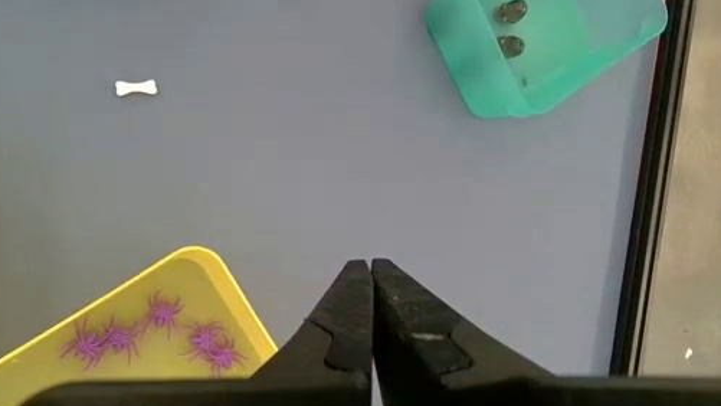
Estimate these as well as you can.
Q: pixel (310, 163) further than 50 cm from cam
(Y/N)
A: N
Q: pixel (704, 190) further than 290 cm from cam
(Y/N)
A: N
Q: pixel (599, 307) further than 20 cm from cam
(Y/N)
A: Y
